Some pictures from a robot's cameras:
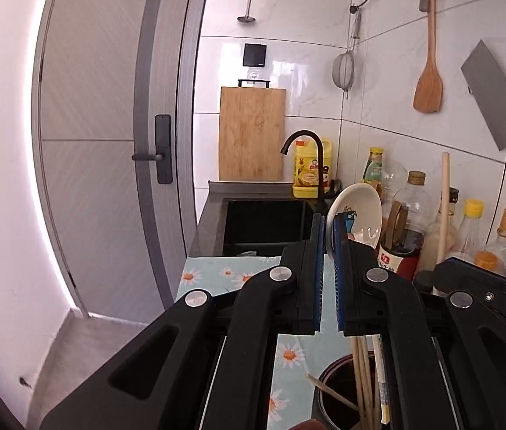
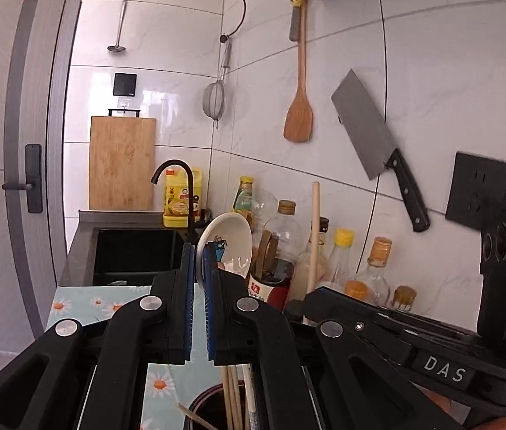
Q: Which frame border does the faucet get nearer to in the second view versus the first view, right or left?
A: left
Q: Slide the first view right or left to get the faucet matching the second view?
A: left
